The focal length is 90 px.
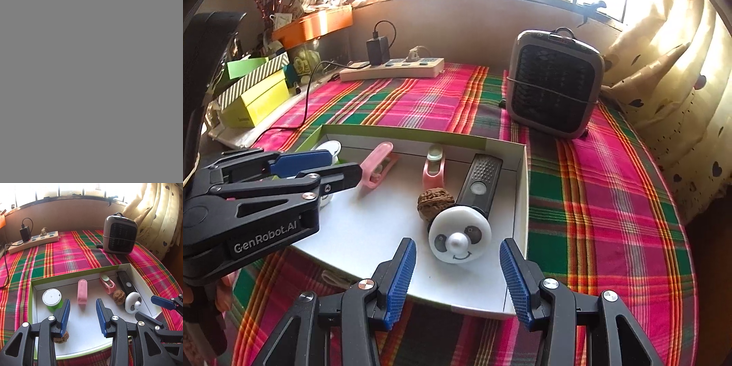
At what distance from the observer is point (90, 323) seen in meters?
0.14

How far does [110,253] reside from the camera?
302 millimetres

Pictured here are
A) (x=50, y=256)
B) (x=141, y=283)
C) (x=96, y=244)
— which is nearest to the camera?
(x=141, y=283)

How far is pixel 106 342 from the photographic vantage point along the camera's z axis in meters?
0.12

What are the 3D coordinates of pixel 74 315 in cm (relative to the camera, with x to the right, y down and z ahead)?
(-3.0, 7.4, 14.8)

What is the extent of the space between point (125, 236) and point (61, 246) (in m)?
0.23

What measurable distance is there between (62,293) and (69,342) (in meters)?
0.10

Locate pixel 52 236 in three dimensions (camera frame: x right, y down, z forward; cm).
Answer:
(-15.9, -16.3, 32.6)

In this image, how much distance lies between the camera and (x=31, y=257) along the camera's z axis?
25.8 cm

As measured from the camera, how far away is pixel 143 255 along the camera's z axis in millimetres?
339

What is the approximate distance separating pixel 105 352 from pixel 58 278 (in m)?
0.17

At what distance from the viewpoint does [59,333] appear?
0.06 meters

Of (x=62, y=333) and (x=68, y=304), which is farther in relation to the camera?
(x=68, y=304)

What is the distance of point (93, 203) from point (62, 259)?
1.379 ft

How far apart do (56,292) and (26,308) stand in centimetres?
8.4

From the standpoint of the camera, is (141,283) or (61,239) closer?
(141,283)

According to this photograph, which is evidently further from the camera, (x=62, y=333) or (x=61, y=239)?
(x=61, y=239)

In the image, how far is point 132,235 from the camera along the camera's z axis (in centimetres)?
25.0

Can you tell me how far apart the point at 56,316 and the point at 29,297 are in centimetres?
8.7

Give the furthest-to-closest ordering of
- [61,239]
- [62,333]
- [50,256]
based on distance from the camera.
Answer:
[61,239] → [50,256] → [62,333]

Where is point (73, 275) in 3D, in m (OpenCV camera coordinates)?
(-0.036, 0.002, 0.178)

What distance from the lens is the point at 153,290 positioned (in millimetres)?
209

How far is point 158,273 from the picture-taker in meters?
0.27
